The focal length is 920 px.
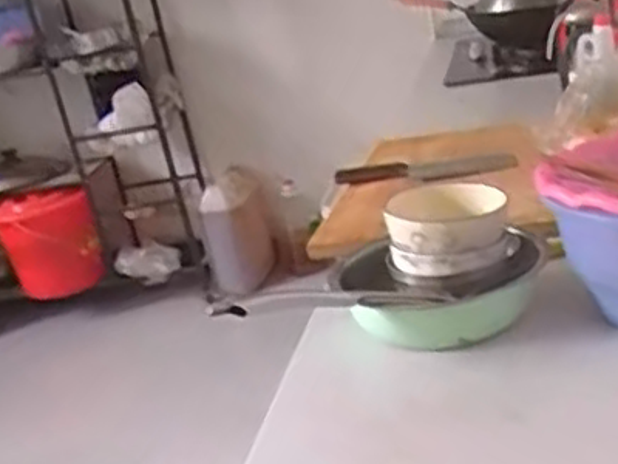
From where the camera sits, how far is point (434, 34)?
2.47 metres

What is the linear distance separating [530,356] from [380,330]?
0.530 ft

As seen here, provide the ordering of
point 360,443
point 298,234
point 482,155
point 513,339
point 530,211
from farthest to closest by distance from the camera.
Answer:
1. point 298,234
2. point 482,155
3. point 530,211
4. point 513,339
5. point 360,443

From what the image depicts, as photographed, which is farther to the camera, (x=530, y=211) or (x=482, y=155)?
(x=482, y=155)

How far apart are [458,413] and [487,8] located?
1.46 m

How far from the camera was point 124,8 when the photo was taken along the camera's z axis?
281.2 cm

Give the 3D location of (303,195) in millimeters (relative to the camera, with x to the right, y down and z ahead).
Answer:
(-14, -113, 2967)

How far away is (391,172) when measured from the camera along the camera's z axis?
146.0cm

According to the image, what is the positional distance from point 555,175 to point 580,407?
0.736 ft

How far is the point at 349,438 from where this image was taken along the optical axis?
0.86m

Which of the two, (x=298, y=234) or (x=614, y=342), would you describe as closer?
(x=614, y=342)

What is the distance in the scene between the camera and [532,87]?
6.654 feet

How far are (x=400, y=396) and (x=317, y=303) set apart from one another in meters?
0.14

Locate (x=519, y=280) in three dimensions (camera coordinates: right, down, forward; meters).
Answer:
(0.214, 0.049, 0.920)

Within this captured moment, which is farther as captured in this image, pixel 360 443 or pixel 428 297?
pixel 428 297

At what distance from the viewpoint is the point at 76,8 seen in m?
2.83

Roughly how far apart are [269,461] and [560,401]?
11.37 inches

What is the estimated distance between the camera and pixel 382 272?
104.0 centimetres

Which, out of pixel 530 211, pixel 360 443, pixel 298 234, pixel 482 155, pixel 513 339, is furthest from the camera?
pixel 298 234

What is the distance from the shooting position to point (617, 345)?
904mm

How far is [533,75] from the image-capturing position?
2.00 m

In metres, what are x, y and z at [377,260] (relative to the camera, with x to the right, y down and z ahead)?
(0.079, 0.033, 1.058)

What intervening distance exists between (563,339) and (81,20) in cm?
222.5
